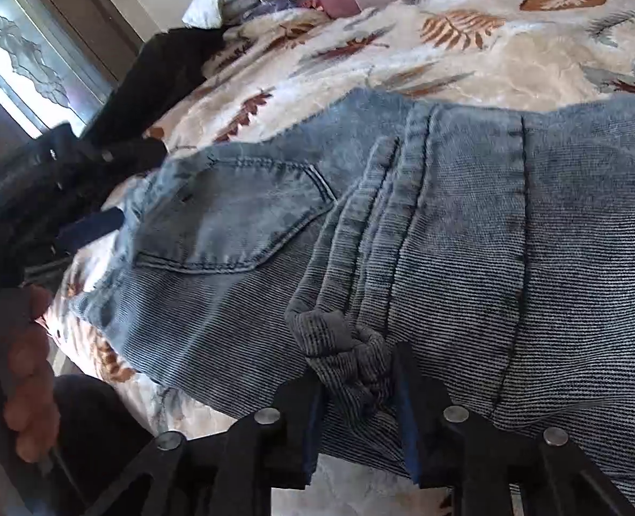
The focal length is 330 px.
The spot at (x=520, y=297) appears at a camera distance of 9.9 centimeters.
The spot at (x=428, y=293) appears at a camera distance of 11.8 centimeters.
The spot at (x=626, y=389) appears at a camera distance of 6.2 centimeters.
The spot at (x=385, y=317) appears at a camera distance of 12.2 centimeters.
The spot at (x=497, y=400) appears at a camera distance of 8.6 centimeters.
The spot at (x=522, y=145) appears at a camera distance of 13.1 centimeters.
